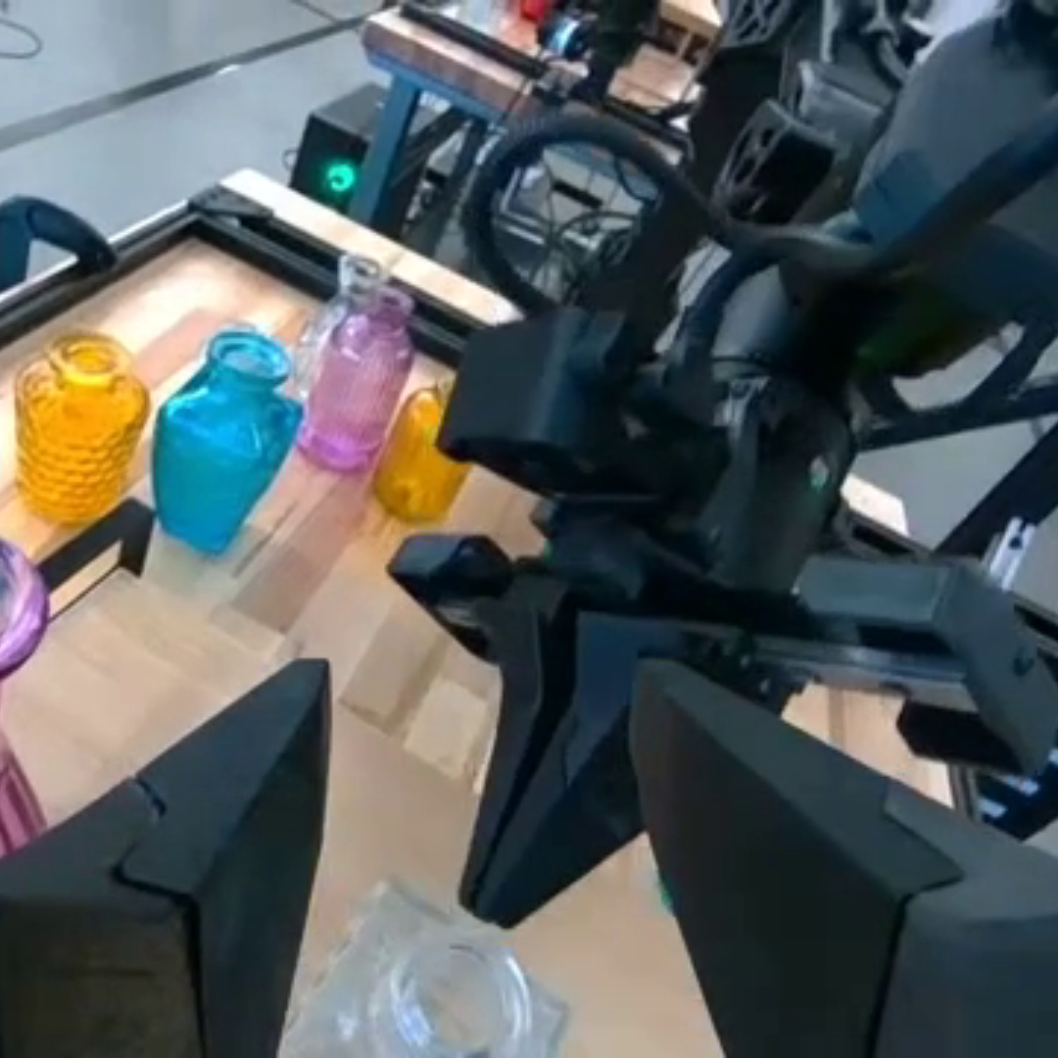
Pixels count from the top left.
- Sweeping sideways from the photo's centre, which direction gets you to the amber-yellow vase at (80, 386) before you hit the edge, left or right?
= left
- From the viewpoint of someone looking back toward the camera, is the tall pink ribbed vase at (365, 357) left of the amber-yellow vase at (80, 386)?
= yes
